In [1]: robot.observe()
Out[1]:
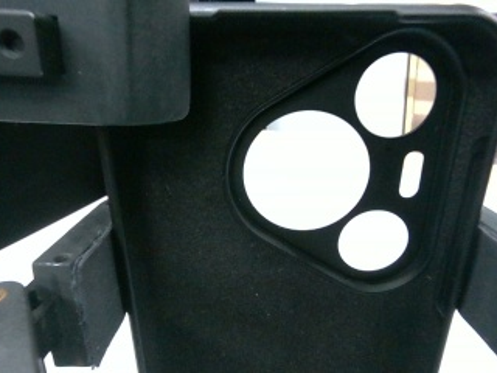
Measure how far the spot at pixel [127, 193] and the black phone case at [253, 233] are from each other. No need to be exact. about 3 cm
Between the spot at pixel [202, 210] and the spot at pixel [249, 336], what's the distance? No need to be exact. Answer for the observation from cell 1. about 4 cm
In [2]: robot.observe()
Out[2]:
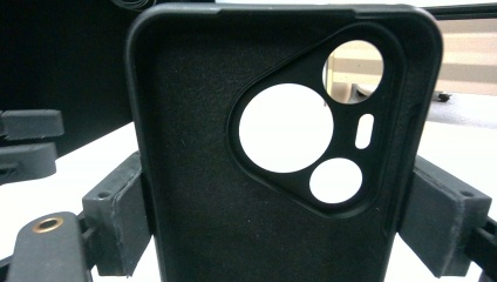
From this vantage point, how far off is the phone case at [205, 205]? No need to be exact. about 8 cm
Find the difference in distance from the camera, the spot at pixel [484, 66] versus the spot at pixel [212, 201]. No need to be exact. about 99 cm
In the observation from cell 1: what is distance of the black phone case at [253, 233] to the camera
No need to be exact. about 8 cm
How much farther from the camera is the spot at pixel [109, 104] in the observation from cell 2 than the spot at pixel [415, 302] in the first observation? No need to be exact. 123 cm
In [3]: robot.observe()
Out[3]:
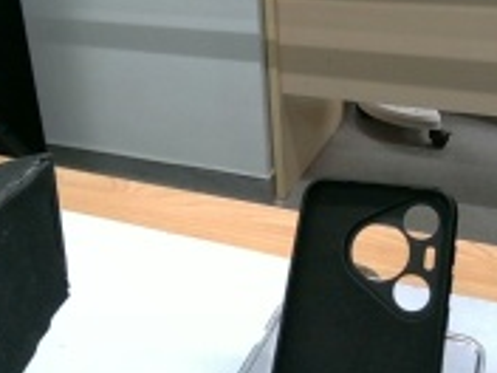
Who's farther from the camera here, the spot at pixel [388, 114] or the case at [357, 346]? the spot at pixel [388, 114]
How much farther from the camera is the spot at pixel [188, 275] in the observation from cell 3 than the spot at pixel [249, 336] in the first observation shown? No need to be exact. 38 cm
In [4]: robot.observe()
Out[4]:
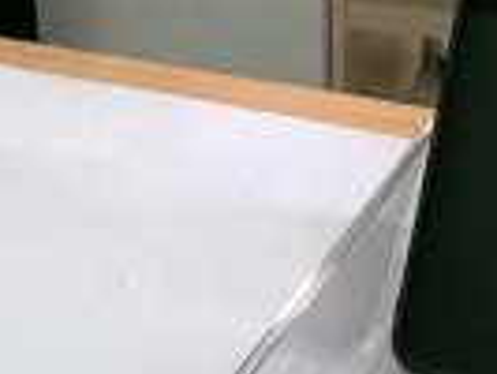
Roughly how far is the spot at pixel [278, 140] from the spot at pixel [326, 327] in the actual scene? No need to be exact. about 25 cm
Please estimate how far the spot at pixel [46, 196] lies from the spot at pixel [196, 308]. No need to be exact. about 13 cm
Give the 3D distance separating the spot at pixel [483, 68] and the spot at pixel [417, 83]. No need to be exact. about 190 cm
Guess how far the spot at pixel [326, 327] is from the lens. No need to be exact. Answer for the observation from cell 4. about 26 cm
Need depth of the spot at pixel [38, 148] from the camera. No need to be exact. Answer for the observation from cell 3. about 171 cm
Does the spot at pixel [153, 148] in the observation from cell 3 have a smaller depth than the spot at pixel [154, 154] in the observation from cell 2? nope
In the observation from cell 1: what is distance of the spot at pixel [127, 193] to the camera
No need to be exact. about 7 cm
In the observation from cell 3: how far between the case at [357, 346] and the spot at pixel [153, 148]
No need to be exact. about 161 cm
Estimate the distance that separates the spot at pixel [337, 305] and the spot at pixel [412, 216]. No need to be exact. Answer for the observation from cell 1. about 3 cm
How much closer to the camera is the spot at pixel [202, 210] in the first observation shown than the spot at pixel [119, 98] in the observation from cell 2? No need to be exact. 127 cm
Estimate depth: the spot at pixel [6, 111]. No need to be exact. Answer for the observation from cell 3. about 168 cm
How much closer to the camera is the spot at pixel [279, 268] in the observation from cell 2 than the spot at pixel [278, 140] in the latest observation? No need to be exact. 41 cm
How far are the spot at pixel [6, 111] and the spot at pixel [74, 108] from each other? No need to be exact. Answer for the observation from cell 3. about 27 cm
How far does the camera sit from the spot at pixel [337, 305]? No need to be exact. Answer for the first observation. about 8 cm
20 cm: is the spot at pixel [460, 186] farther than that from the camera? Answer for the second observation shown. nope
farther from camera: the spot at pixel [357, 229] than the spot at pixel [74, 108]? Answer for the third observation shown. nope
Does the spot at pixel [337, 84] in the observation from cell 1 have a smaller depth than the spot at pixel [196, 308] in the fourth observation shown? yep
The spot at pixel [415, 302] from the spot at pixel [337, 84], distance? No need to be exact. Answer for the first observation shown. about 6 cm
